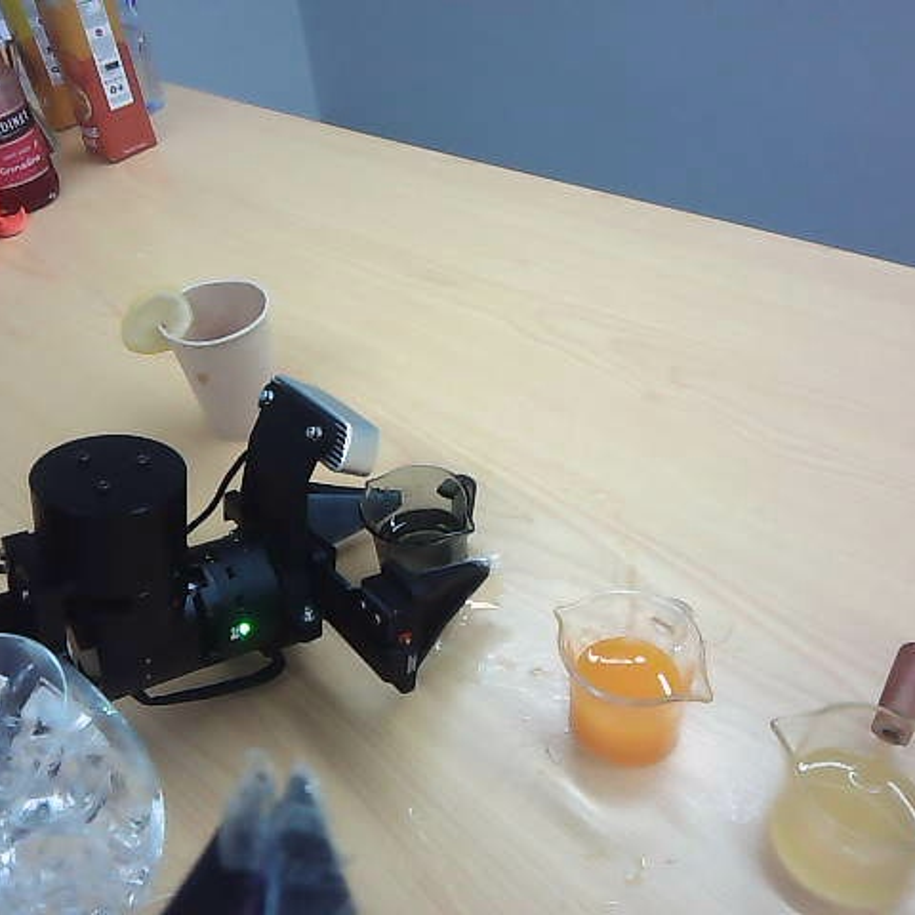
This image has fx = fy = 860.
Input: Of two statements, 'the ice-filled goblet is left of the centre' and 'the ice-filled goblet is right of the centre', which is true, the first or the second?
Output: the first
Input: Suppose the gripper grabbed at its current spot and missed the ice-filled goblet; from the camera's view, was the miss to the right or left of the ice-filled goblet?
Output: right
